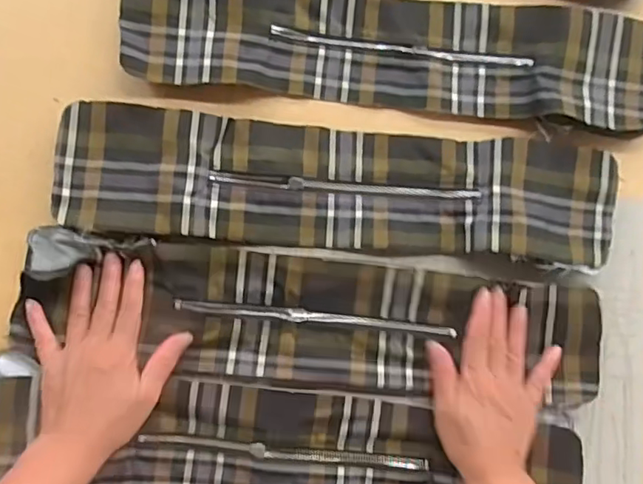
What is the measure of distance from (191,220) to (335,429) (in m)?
0.23

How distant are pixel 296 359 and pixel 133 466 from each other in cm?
16.8

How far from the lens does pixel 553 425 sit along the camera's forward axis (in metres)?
0.51

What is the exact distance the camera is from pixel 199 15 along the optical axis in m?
0.52

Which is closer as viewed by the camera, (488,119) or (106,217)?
(106,217)

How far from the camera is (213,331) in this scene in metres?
0.50

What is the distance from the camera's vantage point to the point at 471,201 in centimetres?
53.4

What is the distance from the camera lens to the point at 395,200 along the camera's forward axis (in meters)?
0.54

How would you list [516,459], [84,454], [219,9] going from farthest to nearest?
[219,9]
[516,459]
[84,454]

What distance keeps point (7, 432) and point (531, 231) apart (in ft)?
1.66

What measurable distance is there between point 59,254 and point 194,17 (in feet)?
0.83

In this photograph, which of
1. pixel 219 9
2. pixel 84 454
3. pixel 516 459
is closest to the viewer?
pixel 84 454

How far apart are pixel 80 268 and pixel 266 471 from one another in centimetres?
25.0

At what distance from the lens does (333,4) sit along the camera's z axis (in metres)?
0.54

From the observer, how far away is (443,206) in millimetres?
541

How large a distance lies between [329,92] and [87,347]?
324mm

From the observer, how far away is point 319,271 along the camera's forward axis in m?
0.51

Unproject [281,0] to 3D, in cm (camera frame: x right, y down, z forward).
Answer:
(-3.8, -23.3, 53.4)

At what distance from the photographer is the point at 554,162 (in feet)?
1.78

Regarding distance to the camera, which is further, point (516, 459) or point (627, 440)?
point (627, 440)

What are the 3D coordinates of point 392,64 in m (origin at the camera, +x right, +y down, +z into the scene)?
(0.070, -0.174, 0.543)

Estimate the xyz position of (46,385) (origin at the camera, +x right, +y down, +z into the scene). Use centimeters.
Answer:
(-23.1, 12.1, 46.6)
